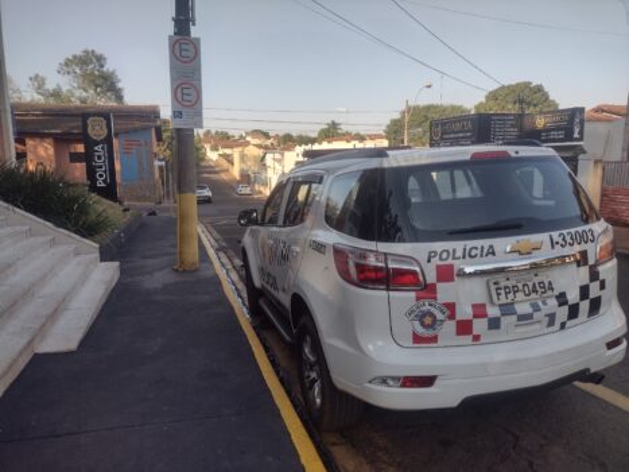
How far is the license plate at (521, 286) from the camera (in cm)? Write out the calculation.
Edges: (489, 291), (553, 282)
True size ≈ 34.7 cm
Apparent size = sqrt((553 - 489)^2 + (291 - 282)^2) = 65 px
Focal length ≈ 490 px
Depth = focal length * true size / apparent size = 490 * 34.7 / 65 = 261.6 cm
